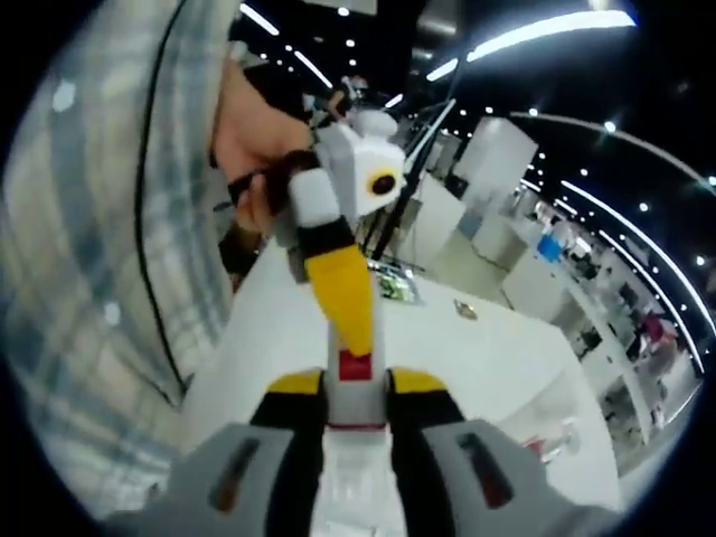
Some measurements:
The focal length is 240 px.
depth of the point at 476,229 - 12.7 ft
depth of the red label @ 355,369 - 0.3 ft
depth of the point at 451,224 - 6.3 ft
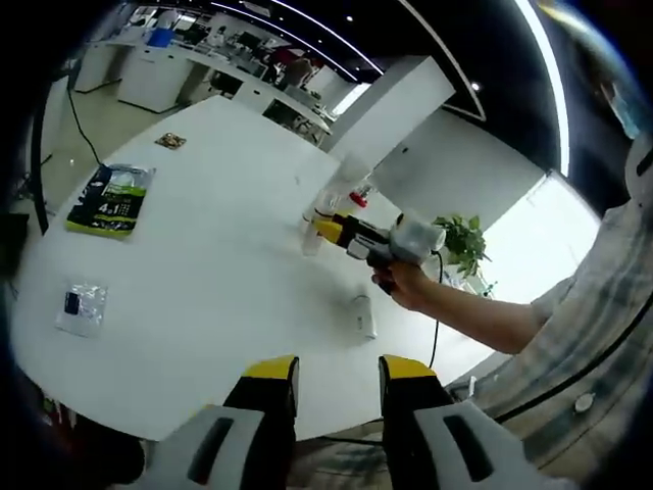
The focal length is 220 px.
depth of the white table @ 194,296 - 0.7 ft
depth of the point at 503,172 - 6.4 ft
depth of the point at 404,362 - 0.3 ft
